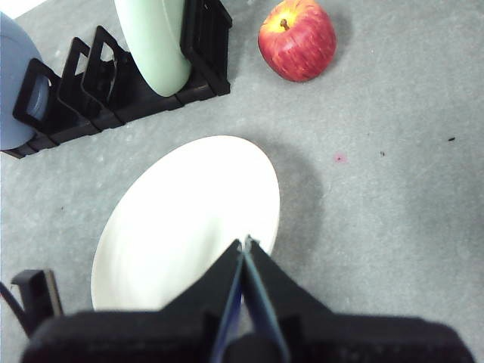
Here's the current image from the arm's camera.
Across and up/down, how far is the red apple at pixel (296,39) from where the TCP is pointing?
A: left: 4.5 cm and down: 7.9 cm B: right: 4.5 cm and up: 7.9 cm C: right: 4.5 cm and down: 7.9 cm D: left: 4.5 cm and up: 7.9 cm
B: right: 4.5 cm and up: 7.9 cm
left or right of the gripper, the plate at pixel (190,219)?
A: left B: right
A: left
how far the rack at pixel (114,91) from gripper fingers
A: 42.0 cm B: 60.4 cm
A: 42.0 cm
